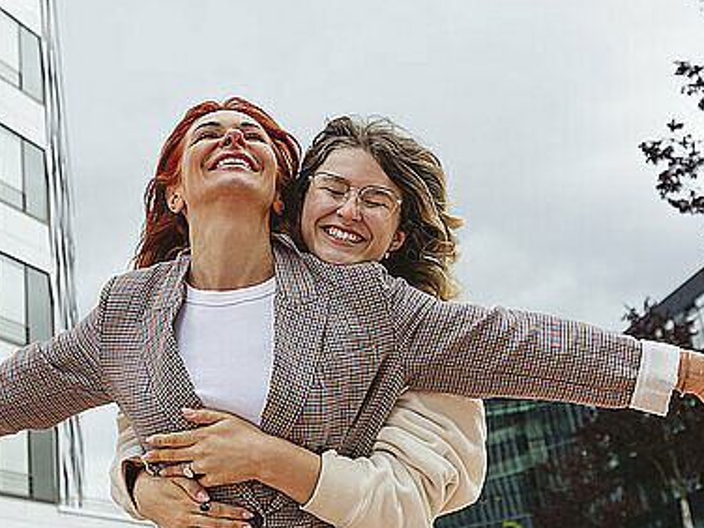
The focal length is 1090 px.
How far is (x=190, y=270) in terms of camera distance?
9.41 feet

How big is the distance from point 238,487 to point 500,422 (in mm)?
61710

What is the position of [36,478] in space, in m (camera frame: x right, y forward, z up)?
(-4.59, 15.81, -3.12)

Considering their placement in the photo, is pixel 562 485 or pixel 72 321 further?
pixel 562 485

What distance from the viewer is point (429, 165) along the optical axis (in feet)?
11.6

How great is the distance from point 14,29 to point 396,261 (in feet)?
55.0

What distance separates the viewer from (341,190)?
3.27m

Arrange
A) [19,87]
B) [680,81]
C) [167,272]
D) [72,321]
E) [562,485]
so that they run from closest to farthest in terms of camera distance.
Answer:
[167,272]
[680,81]
[19,87]
[72,321]
[562,485]

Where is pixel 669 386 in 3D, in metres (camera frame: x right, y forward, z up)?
(0.73, 2.54, -0.28)

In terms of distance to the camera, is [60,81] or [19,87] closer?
[19,87]

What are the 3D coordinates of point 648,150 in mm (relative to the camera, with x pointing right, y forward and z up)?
(3274, 12172, 1252)

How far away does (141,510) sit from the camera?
2.64 meters

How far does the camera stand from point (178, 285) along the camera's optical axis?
277 centimetres

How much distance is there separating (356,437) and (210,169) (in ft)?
2.53

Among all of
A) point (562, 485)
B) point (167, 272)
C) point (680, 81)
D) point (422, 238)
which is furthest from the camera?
point (562, 485)

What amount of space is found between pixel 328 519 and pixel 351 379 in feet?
1.08

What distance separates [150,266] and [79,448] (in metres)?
21.4

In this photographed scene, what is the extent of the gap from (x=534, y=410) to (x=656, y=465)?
33.7 metres

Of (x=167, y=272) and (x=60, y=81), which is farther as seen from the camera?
(x=60, y=81)

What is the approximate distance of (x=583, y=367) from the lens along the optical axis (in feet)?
8.47

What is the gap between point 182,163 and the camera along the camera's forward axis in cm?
286

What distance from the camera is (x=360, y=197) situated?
3.26 metres

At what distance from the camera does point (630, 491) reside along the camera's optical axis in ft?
103
